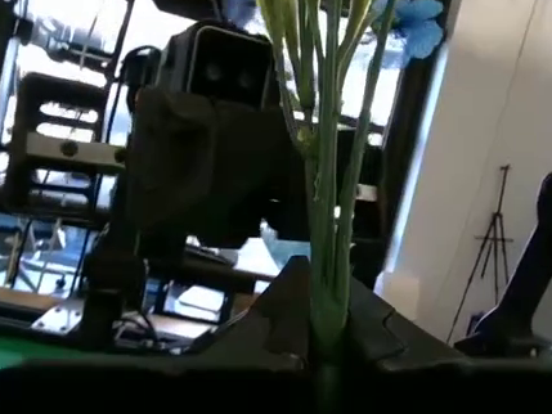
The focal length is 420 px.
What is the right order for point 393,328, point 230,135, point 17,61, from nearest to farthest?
point 393,328, point 230,135, point 17,61

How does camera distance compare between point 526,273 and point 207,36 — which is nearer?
point 207,36

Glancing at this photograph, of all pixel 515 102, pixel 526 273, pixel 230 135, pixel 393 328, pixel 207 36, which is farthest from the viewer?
pixel 515 102

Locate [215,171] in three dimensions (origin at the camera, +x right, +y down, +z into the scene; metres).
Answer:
(-0.024, -0.014, 0.163)

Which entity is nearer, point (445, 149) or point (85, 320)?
point (85, 320)

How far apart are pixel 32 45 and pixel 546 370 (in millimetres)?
1148

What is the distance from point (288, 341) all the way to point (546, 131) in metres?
3.385

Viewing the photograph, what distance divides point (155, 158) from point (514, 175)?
10.692ft

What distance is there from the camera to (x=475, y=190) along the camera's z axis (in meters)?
2.975

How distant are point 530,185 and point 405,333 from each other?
11.002ft

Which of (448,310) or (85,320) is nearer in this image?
(85,320)

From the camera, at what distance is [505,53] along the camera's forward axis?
283.3 centimetres

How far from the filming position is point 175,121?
163 mm

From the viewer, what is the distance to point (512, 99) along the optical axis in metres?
2.869

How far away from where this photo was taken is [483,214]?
2.980 meters

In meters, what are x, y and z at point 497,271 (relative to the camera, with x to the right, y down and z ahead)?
(1.584, 0.465, 2.984)

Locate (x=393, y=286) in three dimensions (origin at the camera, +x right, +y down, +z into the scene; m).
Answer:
(0.862, 0.584, 3.084)

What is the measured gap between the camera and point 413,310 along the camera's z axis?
3.070m

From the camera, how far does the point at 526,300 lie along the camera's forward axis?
0.757m

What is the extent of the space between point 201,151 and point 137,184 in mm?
31

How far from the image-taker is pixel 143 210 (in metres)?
0.169

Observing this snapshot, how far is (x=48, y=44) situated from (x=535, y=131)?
3005 mm

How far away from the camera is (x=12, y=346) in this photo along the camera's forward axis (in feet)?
1.777
